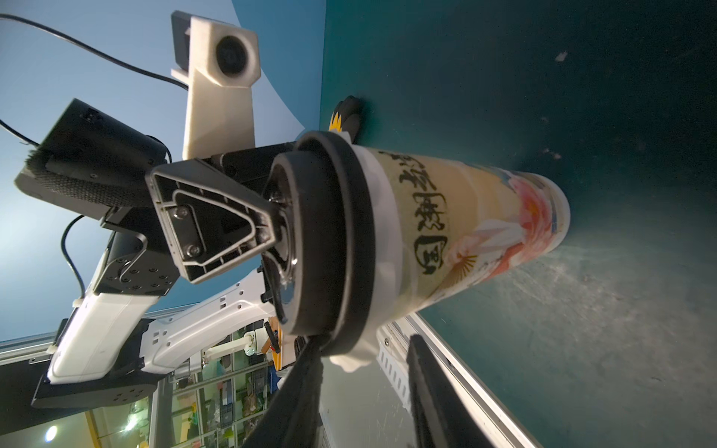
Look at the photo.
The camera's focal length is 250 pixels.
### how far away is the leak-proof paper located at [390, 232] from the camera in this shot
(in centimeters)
8.8

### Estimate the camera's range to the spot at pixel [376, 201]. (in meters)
0.087

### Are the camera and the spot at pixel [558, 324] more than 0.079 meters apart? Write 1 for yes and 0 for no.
1

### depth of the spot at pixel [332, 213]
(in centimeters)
8.4

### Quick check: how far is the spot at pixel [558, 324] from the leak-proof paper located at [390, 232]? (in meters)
0.174

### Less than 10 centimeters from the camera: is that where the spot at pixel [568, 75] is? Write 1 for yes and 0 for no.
0

